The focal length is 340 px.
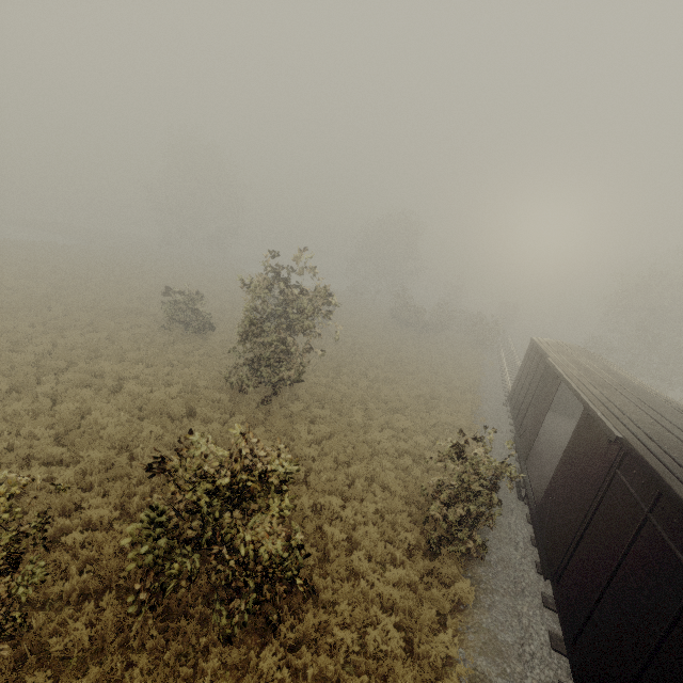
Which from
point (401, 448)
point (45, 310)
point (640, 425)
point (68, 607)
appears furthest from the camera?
point (45, 310)

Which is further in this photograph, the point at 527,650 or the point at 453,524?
the point at 453,524

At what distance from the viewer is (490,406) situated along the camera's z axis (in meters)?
21.2

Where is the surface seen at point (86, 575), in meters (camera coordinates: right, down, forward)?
(-4.99, 4.60, 6.70)

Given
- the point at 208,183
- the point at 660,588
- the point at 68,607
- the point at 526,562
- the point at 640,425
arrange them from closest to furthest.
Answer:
the point at 660,588, the point at 68,607, the point at 640,425, the point at 526,562, the point at 208,183

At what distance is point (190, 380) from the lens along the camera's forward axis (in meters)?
15.5

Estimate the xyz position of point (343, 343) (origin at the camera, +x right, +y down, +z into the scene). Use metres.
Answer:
(0.13, 0.13, 27.67)

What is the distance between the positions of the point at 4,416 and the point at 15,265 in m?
23.9

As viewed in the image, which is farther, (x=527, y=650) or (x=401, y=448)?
(x=401, y=448)

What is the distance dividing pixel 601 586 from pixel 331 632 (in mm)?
4980

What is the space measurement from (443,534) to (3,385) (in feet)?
49.4

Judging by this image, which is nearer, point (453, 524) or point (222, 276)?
point (453, 524)

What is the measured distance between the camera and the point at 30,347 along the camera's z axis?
569 inches

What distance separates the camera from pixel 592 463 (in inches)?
289

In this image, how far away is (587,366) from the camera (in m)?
12.1

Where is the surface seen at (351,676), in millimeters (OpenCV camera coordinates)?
(193, 6372, 6504)

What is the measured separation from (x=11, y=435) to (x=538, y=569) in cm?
1513

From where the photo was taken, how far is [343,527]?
31.5 ft

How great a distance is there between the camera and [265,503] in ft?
21.7

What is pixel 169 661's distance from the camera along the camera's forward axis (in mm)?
5586
